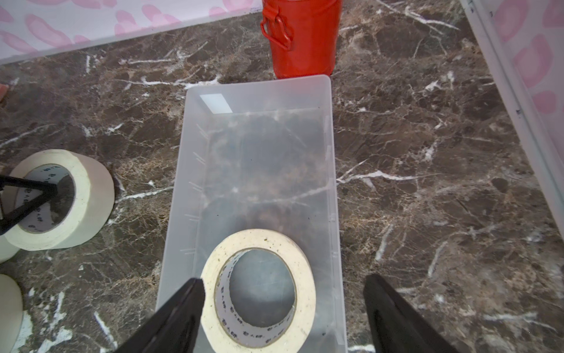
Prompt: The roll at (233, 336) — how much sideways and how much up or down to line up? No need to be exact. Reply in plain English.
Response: The offset is 4 centimeters left and 12 centimeters down.

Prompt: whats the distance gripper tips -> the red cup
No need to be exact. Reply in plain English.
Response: The red cup is 22 centimeters away.

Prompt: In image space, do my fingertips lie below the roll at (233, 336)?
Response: No.

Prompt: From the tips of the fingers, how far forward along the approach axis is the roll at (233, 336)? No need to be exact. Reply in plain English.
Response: 4 centimeters from the fingertips.

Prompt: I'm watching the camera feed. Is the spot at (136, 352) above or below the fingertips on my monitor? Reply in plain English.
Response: In the image, the spot at (136, 352) is below the fingertips.

